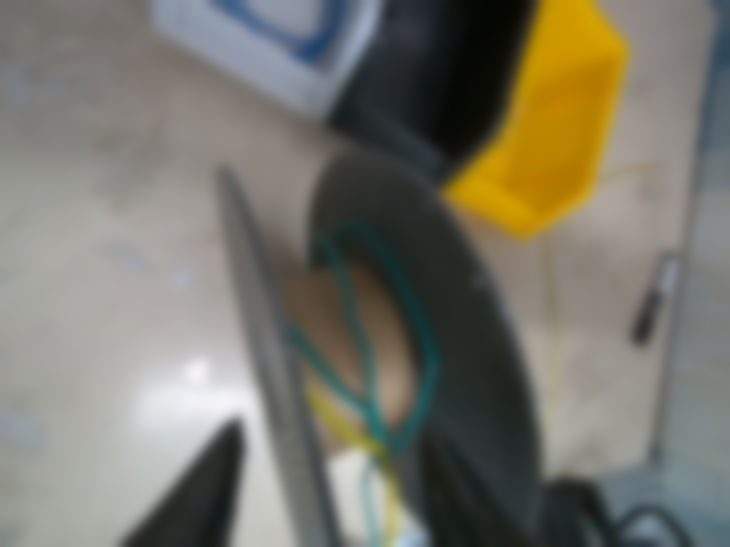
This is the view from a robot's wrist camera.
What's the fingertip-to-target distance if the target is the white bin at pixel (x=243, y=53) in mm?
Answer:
about 215 millimetres
